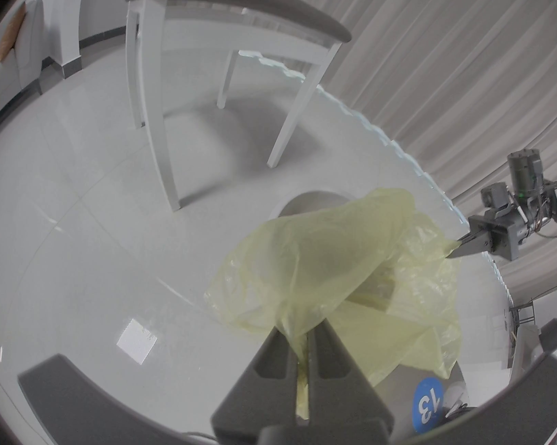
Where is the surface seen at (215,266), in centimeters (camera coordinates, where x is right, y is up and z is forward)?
(-14.6, -10.2, 39.6)

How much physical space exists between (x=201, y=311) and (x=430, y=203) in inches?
55.98

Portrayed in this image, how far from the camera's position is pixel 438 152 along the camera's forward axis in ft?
3.20

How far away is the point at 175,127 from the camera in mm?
524

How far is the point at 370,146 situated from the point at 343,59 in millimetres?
673

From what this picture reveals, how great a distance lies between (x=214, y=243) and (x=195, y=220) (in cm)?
7.6

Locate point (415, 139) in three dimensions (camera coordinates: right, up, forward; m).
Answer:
(1.026, 0.631, 1.020)

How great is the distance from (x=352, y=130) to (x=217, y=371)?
1274 millimetres

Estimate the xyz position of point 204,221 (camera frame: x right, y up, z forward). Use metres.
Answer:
(-0.186, 0.001, 0.428)

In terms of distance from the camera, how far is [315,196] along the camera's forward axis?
0.28 meters

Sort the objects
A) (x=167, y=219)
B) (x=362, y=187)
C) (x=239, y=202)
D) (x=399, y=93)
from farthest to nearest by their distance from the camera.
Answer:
(x=399, y=93)
(x=362, y=187)
(x=239, y=202)
(x=167, y=219)

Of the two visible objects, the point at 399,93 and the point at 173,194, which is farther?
the point at 399,93

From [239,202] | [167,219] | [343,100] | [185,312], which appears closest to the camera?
[185,312]

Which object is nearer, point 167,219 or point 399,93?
point 167,219

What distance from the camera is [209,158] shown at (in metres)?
0.52

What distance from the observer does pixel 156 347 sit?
10.83 inches

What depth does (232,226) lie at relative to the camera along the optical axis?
449mm

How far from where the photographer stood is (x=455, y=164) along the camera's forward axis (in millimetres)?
933

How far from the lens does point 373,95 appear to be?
0.97 m

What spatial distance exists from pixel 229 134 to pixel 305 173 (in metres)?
0.32

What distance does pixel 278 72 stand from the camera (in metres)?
1.06

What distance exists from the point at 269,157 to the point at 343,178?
32.3 cm
